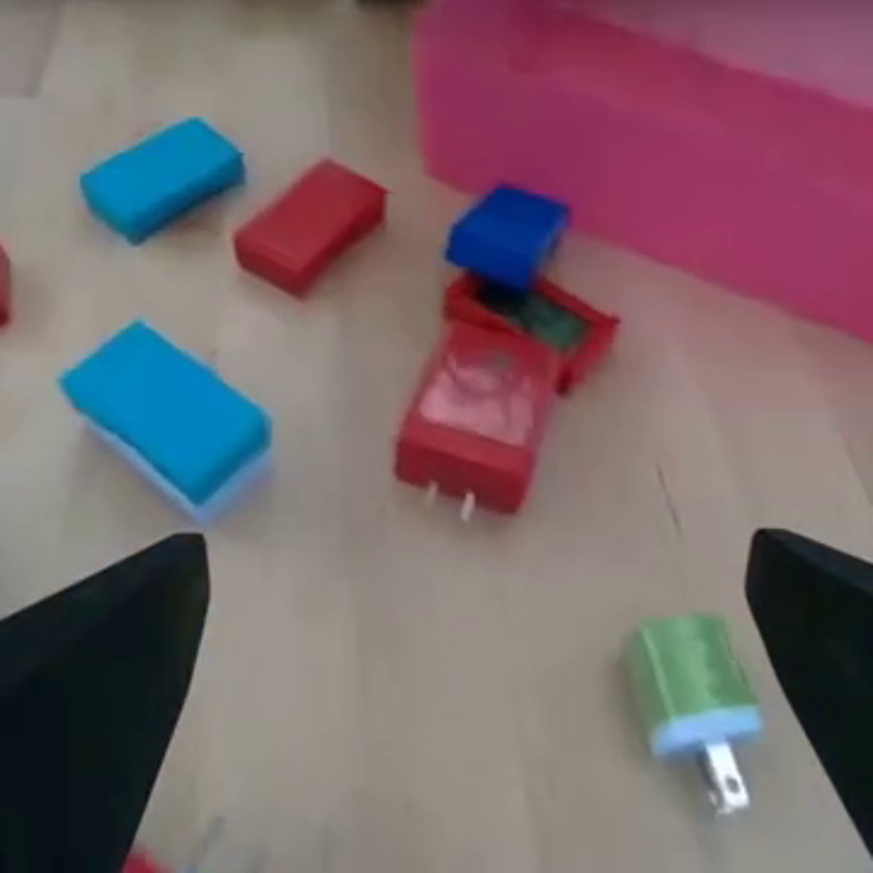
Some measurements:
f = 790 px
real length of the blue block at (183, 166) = 0.064 m
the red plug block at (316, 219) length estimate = 0.062 m
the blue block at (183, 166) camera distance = 0.333 m
